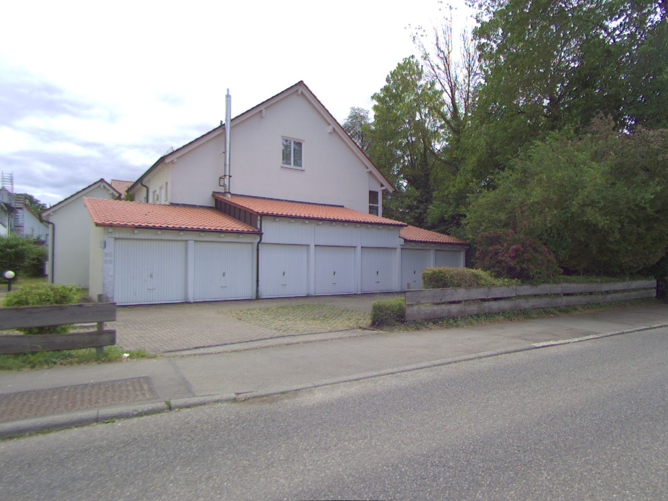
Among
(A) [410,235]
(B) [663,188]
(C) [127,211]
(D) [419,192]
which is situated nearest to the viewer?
(B) [663,188]

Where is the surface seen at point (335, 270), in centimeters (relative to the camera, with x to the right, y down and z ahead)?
(4, 87, 1839)

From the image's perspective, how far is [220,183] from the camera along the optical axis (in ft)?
67.0

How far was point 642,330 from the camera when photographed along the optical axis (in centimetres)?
853

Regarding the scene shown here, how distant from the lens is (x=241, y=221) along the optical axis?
16041 mm

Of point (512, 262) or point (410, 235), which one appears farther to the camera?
point (410, 235)

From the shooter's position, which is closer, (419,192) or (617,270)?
(617,270)

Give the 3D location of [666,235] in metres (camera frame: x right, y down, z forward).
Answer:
(11.14, -0.50, 13.47)

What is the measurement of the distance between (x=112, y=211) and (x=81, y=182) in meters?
11.4

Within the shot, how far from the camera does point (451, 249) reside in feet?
75.3

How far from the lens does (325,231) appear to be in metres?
17.9

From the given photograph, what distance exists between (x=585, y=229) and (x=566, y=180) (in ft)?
14.0

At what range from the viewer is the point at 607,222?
1128 centimetres

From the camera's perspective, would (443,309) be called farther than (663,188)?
No

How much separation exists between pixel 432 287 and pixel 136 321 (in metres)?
6.92

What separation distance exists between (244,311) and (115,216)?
559 centimetres

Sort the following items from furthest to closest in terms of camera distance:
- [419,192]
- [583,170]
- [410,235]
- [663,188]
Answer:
[419,192]
[410,235]
[663,188]
[583,170]

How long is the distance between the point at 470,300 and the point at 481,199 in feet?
12.8

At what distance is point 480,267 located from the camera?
10.4 metres

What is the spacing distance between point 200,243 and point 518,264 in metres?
10.7

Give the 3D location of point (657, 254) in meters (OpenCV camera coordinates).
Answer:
(12.69, 0.16, 15.79)

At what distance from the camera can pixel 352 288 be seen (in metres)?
18.8

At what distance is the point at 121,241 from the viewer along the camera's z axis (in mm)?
13639
